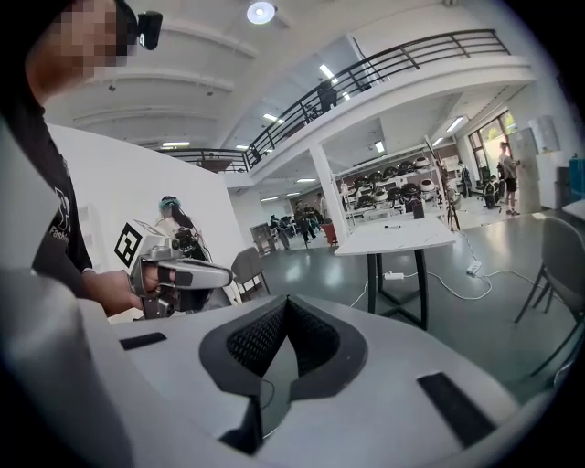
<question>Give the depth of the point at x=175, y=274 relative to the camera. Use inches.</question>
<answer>5.8 inches</answer>
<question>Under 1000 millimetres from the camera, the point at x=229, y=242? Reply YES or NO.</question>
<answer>NO</answer>
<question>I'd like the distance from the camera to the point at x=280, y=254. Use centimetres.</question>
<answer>446.8 centimetres</answer>
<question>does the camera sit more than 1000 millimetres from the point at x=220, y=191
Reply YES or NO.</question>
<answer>YES</answer>
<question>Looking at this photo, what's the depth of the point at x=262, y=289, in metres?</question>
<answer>2.237 metres</answer>
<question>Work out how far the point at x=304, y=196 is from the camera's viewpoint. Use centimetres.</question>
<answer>597.6 centimetres</answer>
